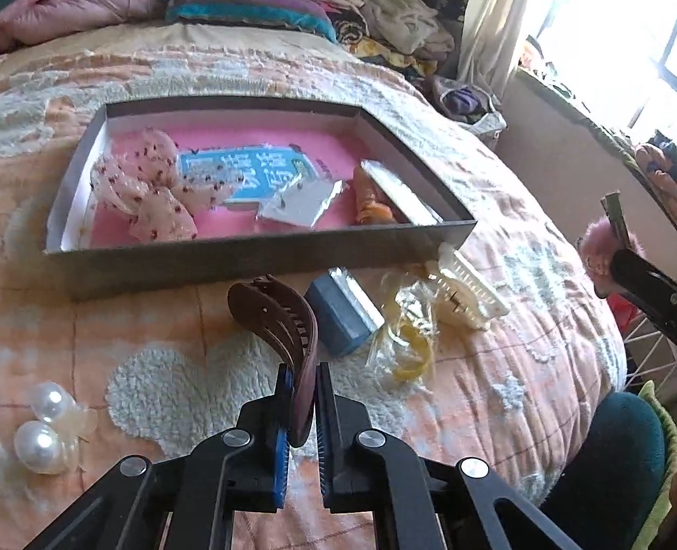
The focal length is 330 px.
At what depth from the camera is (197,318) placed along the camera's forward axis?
0.562ft

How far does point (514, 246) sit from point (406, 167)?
6.16 inches

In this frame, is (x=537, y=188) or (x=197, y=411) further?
(x=537, y=188)

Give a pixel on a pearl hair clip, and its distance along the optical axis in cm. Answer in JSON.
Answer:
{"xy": [44, 434], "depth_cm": 8.5}

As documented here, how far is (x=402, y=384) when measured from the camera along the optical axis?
194mm

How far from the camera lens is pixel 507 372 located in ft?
0.73

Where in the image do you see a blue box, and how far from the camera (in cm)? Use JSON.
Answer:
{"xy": [340, 313], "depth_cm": 18.0}

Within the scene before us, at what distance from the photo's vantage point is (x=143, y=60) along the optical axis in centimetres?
42.4

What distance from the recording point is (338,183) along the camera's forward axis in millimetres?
266

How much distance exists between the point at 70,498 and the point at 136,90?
18.39 inches

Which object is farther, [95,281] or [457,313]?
[457,313]

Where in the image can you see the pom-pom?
(599,251)

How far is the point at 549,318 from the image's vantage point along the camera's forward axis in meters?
0.30

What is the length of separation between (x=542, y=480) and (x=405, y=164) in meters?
0.32

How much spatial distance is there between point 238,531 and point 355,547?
60 millimetres

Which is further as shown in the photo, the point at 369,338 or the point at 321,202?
the point at 321,202

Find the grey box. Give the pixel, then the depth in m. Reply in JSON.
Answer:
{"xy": [249, 262], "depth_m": 0.186}

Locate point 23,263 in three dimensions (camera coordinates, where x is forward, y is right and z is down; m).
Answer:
(0.146, -0.208, -0.012)

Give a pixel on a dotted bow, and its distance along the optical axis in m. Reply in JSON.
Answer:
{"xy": [147, 189], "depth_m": 0.185}

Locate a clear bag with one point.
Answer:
[408,340]

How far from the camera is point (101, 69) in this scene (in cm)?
37.0

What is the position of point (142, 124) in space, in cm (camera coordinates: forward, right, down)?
(27.4, -19.6, -16.1)

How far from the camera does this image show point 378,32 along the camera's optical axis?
136.8cm
